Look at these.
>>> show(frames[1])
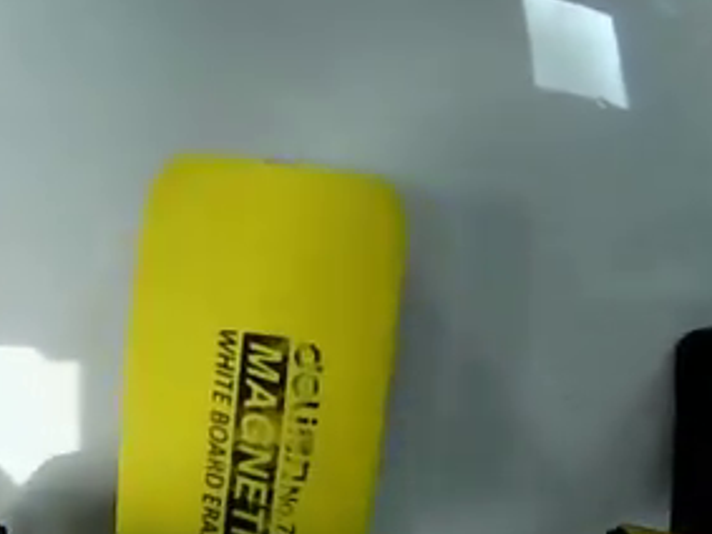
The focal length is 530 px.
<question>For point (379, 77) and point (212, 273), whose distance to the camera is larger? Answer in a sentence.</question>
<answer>Point (379, 77) is further.</answer>
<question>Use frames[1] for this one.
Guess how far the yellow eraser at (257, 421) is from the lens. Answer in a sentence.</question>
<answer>It's about 9.1 centimeters away.</answer>
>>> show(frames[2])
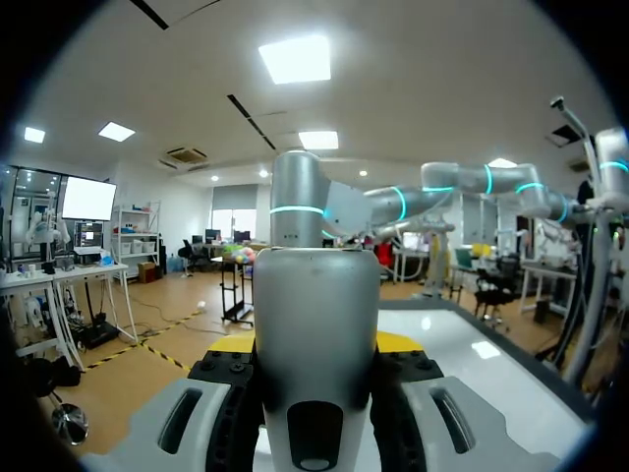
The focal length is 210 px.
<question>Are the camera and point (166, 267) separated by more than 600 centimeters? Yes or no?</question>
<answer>No.</answer>
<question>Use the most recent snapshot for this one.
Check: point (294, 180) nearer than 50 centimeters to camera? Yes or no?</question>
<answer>Yes.</answer>
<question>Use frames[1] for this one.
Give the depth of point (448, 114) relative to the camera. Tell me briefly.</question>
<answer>Maybe 13.4 centimeters.</answer>
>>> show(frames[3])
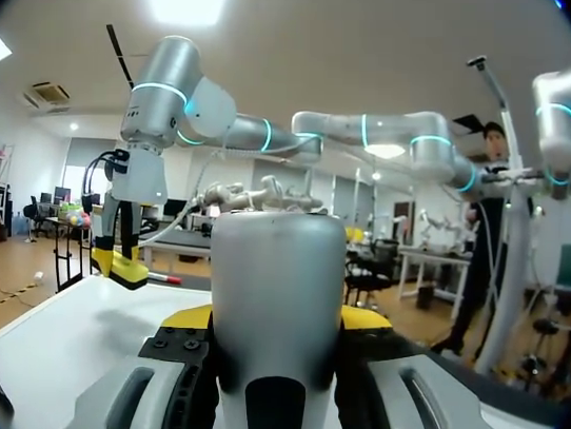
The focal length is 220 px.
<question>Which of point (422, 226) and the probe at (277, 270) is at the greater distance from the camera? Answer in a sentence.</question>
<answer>It would be point (422, 226).</answer>
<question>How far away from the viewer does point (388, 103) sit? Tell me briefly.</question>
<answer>Roughly 249.6 centimeters from the viewpoint.</answer>
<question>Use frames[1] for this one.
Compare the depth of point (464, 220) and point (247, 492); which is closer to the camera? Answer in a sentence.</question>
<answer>That's point (247, 492).</answer>
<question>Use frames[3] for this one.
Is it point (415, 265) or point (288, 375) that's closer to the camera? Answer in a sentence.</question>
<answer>Point (288, 375) sits closer.</answer>
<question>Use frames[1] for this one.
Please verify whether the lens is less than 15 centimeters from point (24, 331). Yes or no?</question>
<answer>Yes.</answer>
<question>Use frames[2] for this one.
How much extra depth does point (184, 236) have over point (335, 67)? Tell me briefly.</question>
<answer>334.5 centimeters, approximately.</answer>
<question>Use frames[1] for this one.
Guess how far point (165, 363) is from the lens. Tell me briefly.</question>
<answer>Approximately 9.0 centimeters.</answer>
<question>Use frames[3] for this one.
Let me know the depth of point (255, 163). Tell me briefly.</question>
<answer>475.7 centimeters or so.</answer>
